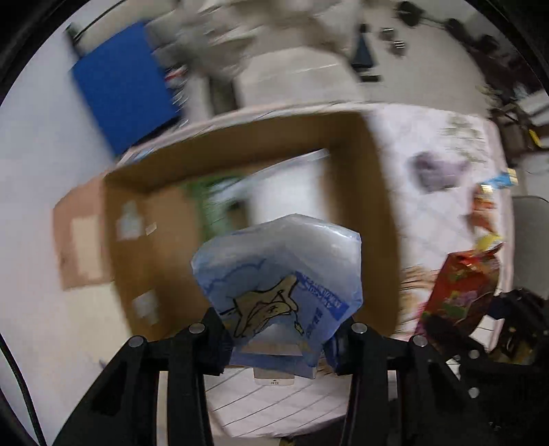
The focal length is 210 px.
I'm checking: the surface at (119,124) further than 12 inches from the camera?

Yes

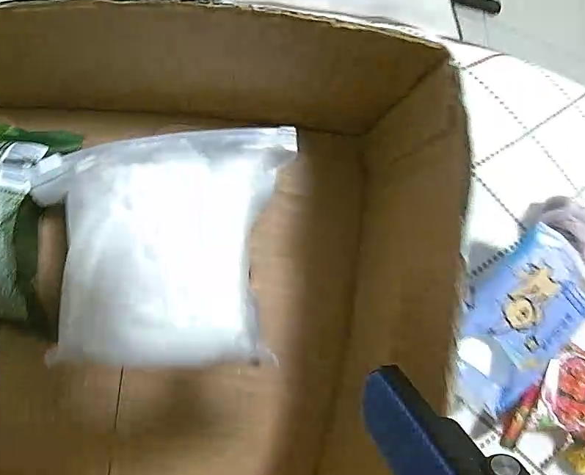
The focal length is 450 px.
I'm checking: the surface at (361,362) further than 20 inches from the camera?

No

